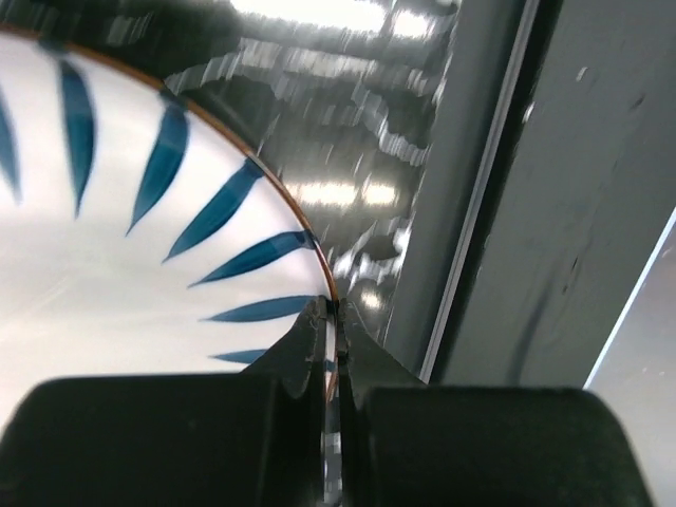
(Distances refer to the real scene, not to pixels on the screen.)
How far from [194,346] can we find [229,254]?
0.144 ft

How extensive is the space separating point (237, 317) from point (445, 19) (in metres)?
0.139

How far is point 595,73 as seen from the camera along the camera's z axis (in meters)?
0.180

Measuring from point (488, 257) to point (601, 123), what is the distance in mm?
81

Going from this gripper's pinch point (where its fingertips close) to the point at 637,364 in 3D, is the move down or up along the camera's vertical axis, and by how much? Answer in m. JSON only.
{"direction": "down", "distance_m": 0.061}

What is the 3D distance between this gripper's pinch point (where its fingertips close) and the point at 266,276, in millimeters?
30

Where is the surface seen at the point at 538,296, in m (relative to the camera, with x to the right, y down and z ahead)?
(0.114, 0.022, 0.235)

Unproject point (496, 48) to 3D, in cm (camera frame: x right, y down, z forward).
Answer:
(6.4, -8.5, 16.5)

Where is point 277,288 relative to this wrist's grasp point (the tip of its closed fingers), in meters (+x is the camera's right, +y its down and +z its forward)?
(-0.022, -0.007, 0.010)

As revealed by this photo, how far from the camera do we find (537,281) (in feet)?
0.752

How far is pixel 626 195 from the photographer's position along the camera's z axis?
21.9 cm

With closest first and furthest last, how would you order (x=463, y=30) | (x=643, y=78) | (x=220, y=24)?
1. (x=220, y=24)
2. (x=463, y=30)
3. (x=643, y=78)

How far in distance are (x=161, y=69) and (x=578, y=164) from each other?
188 millimetres

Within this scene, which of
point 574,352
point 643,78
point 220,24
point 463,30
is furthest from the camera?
point 574,352

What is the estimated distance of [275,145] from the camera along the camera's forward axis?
0.155 metres

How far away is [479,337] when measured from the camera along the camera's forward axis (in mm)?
238

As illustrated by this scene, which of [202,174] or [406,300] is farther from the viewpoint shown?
[406,300]

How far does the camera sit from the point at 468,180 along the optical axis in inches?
7.45

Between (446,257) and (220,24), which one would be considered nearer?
(220,24)

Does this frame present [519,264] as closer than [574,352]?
Yes

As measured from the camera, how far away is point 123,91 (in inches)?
5.29

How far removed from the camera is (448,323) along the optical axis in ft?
0.746

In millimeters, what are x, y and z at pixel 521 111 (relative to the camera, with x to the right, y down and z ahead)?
(80, -64, 180)

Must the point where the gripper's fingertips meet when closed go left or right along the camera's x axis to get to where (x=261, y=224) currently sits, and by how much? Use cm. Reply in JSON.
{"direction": "left", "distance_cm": 2.7}

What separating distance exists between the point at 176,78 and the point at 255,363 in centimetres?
10.1

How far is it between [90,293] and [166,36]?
0.106 metres

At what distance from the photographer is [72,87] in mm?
134
